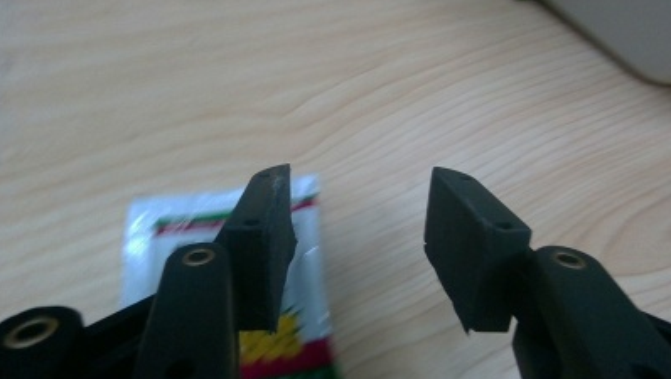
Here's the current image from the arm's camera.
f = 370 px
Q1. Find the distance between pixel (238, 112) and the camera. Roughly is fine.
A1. 17 cm

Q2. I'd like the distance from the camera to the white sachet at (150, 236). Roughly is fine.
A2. 13 cm

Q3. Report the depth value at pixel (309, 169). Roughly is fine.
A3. 15 cm

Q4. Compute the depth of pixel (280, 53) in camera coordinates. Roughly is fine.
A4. 19 cm

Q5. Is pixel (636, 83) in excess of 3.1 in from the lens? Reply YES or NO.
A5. YES

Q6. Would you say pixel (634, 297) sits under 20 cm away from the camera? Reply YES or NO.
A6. YES

